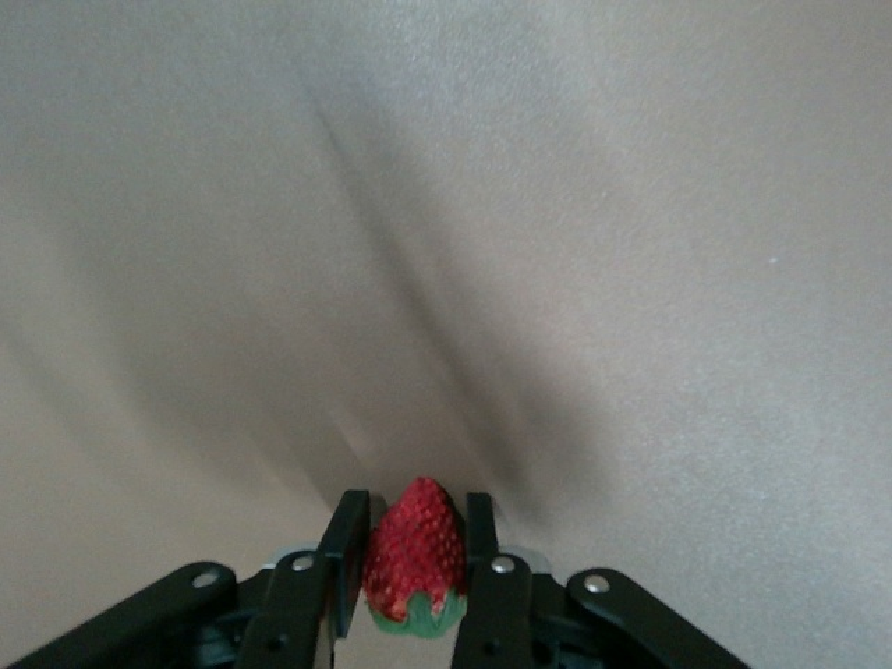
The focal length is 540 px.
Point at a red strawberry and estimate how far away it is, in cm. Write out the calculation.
Location: (413, 572)
Edge pixels: (414, 481), (414, 633)
Size in the image = 633 − 481 = 152 px
Real size ≈ 3.9 cm
Depth = focal length × real size / size in the image = 540 × 3.9 / 152 = 13.9 cm
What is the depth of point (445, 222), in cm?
14.5
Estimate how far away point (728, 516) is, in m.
0.145
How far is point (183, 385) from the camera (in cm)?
16.5
